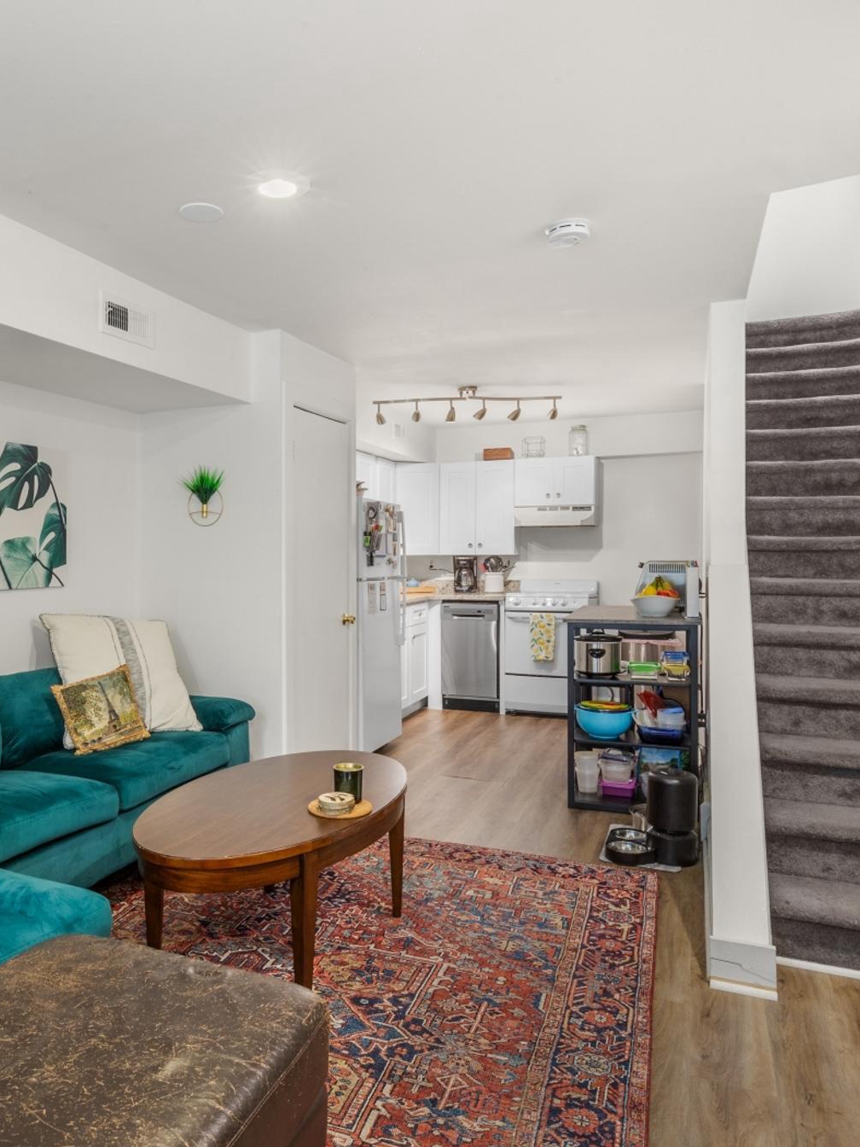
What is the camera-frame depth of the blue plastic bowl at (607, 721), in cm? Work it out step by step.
Opposite edges: (575, 718), (632, 721)
Real span across the view ≈ 27.9 cm
Span in the image = √((632 − 575)² + (721 − 718)²) = 57 px
Focal length ≈ 850 px
Depth = focal length × real span / span in the image = 850 × 27.9 / 57 = 416.1 cm
